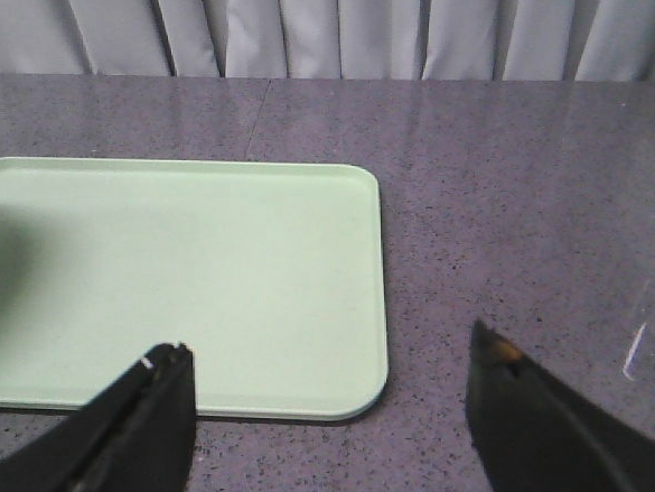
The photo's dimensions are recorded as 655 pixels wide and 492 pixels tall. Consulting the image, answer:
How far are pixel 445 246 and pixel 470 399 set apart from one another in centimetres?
32.5

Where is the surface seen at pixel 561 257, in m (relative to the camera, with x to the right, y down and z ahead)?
(0.177, 0.008, 0.424)

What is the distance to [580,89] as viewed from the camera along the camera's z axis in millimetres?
667

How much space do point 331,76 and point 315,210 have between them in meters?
0.299

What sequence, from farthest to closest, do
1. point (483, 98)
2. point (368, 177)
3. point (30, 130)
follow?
point (483, 98)
point (30, 130)
point (368, 177)

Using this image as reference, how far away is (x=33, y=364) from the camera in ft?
1.112

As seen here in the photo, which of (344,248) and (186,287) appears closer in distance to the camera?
(186,287)

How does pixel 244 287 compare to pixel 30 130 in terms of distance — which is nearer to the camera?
pixel 244 287

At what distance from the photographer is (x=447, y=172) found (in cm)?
52.0

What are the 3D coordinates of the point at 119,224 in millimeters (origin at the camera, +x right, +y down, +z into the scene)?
(-169, -17, 446)

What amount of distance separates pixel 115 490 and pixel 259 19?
2.158 ft

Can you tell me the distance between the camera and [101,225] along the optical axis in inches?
17.50

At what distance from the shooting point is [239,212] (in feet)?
1.520

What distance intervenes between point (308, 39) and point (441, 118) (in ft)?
0.648

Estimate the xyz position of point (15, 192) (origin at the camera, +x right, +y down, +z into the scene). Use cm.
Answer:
(-27.6, -4.8, 48.5)

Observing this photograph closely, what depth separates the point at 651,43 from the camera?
656 mm

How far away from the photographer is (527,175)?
20.27 inches

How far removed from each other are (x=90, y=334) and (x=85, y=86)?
0.437 metres

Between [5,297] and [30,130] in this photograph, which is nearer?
[5,297]

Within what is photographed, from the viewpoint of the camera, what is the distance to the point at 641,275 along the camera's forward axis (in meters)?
0.408

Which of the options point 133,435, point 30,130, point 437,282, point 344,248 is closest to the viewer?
point 133,435

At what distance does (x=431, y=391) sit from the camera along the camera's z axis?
1.079ft

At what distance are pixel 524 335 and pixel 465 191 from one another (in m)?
0.170
